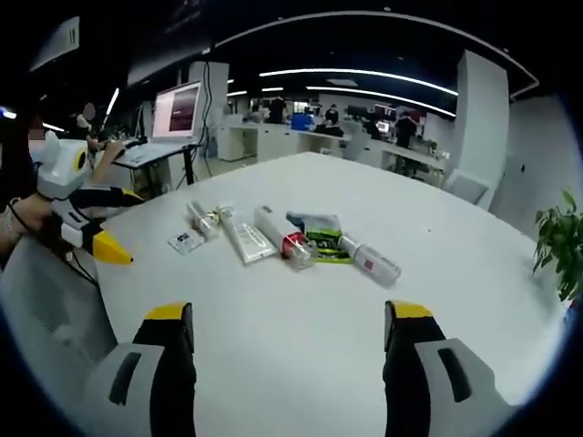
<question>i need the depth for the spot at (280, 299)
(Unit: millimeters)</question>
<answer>Estimated at 248mm.</answer>
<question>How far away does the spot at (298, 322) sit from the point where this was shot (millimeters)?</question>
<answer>216mm from the camera.</answer>
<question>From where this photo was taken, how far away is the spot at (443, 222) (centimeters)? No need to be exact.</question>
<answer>Approximately 47cm.</answer>
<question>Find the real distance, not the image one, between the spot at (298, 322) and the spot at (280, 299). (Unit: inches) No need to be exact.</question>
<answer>Approximately 2in.</answer>
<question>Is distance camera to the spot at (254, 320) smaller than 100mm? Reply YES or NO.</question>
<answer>NO</answer>
